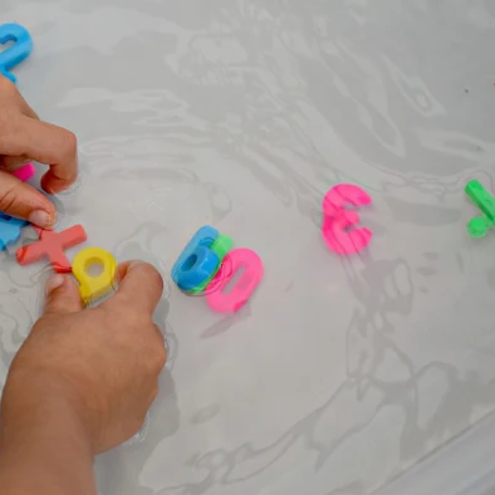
The pink number magnet near (344, 219) is how far from the camera? Round it. Use a full sentence.
Answer:
Along the camera's viewing axis, the pink number magnet near (344, 219) is 22 inches out.
Checking: how far is the point at (244, 21) from my camera right now? Round it. Use a full sentence.
Answer:
Measured from the camera, the point at (244, 21) is 25 inches away.
What's the length of the vector from the pink number magnet near (344, 219) to the point at (461, 103)? Round it. Use a full sentence.
Answer:
In the real scene, the pink number magnet near (344, 219) and the point at (461, 103) are separated by 4 inches, point to point.
Find the distance between the point at (231, 425) and the camera. Round it. Use a full sentence.
Answer:
The point at (231, 425) has a depth from the camera of 21 inches.
